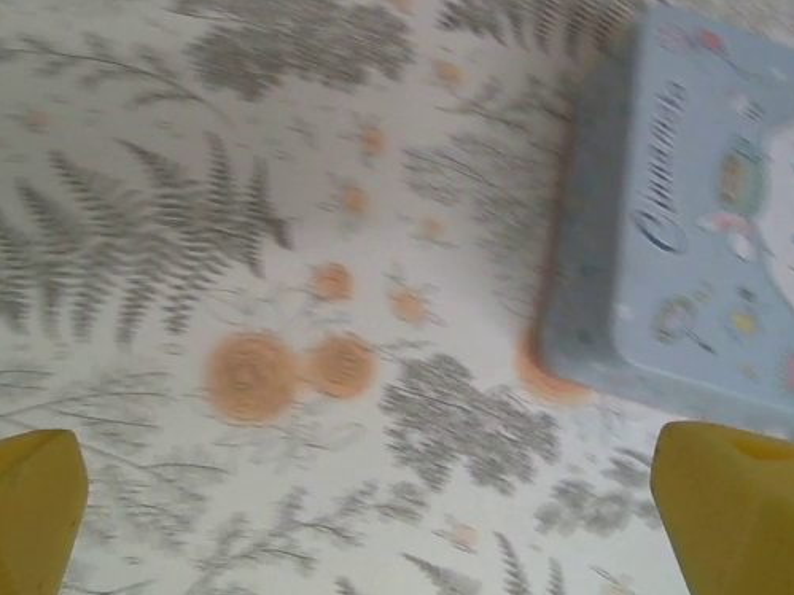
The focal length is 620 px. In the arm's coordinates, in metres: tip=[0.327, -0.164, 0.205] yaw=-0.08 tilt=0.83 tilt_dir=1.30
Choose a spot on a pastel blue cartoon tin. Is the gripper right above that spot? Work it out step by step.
Pastel blue cartoon tin: at (707, 301)
Spot straight below the gripper: (282, 457)
Offset right in the picture ≈ 0.158 m
Offset up in the picture ≈ 0.056 m
Picture right, in the arm's axes = (cos(yaw), sin(yaw)) = (cos(-0.08), sin(-0.08)) = (0.997, -0.080)
Picture up, in the arm's axes = (-sin(yaw), cos(yaw)) = (0.080, 0.997)
Move = offset right · picture right + offset up · picture up = 0.158 · (0.997, -0.080) + 0.056 · (0.080, 0.997) = (0.162, 0.043) m
New position = tip + move = (0.327, -0.164) + (0.162, 0.043) = (0.489, -0.121) m
Distance to move = √(0.162² + 0.043²) = 0.168 m
Lined up (within 0.02 m)? 0.168 ≥ 0.02, so no
